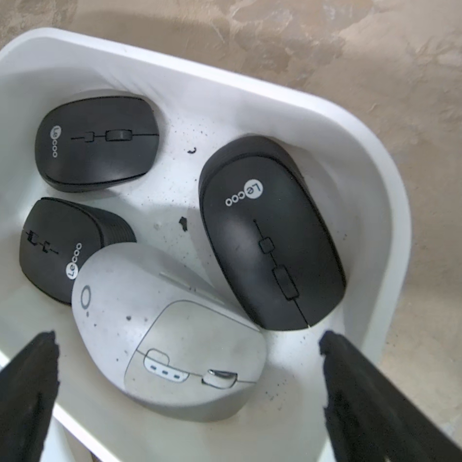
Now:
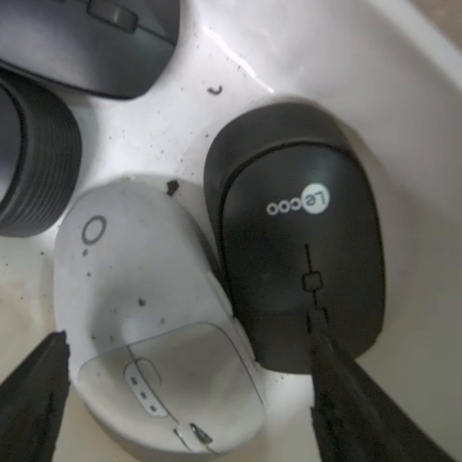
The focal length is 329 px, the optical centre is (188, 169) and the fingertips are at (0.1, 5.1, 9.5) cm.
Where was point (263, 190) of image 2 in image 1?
[220, 194]
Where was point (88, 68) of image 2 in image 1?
[116, 167]
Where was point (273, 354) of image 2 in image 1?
[264, 313]
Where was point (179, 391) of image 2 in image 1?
[185, 355]
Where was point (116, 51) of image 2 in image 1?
[127, 152]
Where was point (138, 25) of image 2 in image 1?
[133, 134]
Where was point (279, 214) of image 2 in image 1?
[233, 204]
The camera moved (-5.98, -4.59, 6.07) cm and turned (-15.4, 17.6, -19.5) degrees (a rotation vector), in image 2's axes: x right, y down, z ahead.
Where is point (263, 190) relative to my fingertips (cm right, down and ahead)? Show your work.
Same point in image 1: (220, 194)
Lens distortion: small
With the camera's turn undone = (220, 194) rotated by (15.4, -17.6, 19.5) degrees = (124, 97)
Parallax in x = 124 - 263 = -139 px
Pixels from centre = 124 - 188 = -64 px
Depth = (focal length * move right - pixels from centre * move ahead) / parallax = (329 * (-5.98) - (-64) * 6.07) / (-139) = (-1967.42 - (-388.48)) / (-139) = -1578.94 / (-139) = 11.4 cm
Right of the camera = (x - centre x) * depth / focal length = (263 - 188) * 11.4 / 329 = 2.6 cm
Down from the camera = (y - centre y) * depth / focal length = (190 - 169) * 11.4 / 329 = 0.7 cm
From the fingertips = (right, down, depth) - fingertips = (2.6, 0.7, 11.4) - (0.1, 5.1, 9.5) = (2.5, -4.4, 1.9) cm
Between the fingers? no
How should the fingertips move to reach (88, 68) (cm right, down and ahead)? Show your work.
Same point in image 1: (116, 167)
Lens distortion: small
With the camera's turn undone = (116, 167) rotated by (15.4, -17.6, 19.5) degrees = (15, 23)
Parallax in x = 15 - 88 = -73 px
Pixels from centre = 15 - 188 = -173 px
Depth = (focal length * move right - pixels from centre * move ahead) / parallax = (329 * (-5.98) - (-173) * 6.07) / (-73) = (-1967.42 - (-1050.11)) / (-73) = -917.31 / (-73) = 12.6 cm
Right of the camera: about -3.9 cm
Down from the camera: about -3.6 cm
From the fingertips = (right, down, depth) - fingertips = (-3.9, -3.6, 12.6) - (0.1, 5.1, 9.5) = (-4.0, -8.7, 3.1) cm
Between the fingers? no
